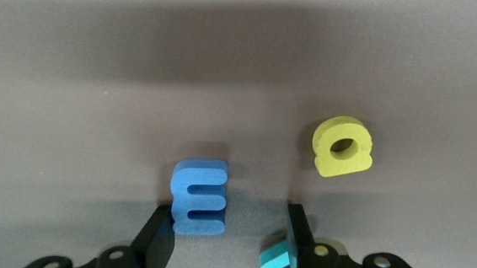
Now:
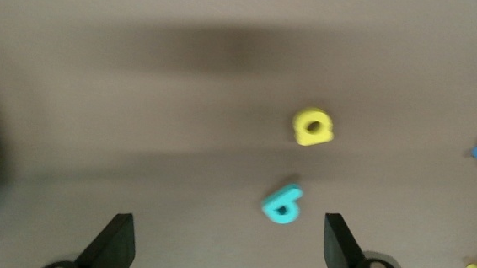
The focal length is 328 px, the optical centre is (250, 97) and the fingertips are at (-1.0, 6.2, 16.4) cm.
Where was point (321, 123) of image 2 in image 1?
[355, 142]
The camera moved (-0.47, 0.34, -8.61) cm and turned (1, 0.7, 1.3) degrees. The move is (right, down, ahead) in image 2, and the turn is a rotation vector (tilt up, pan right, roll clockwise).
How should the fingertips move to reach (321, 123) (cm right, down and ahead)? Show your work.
Match in image 1: (355, 142)
Lens distortion: small
Without the rotation = (355, 142) rotated by (-1, -0.7, -1.3) degrees = (352, 145)
Disparity in x = 352 - 321 = 31 px
Pixels from centre = 352 - 250 = 102 px
Depth = (focal length × move right - pixels from centre × move ahead) / disparity = (328 × (-0.47) - 102 × (-8.61)) / 31 = (-154.16 - (-878.22)) / 31 = 724.06 / 31 = 23.4 cm
Right of the camera = (x - centre x) × depth / focal length = (321 - 250) × 23.4 / 328 = 5.1 cm
Down from the camera = (y - centre y) × depth / focal length = (123 - 97) × 23.4 / 328 = 1.9 cm
From the fingertips = (right, down, depth) - fingertips = (5.1, 1.9, 23.4) - (-1.0, 6.2, 16.4) = (6.1, -4.3, 7.0) cm
Would closing now pinch that exact spot? no
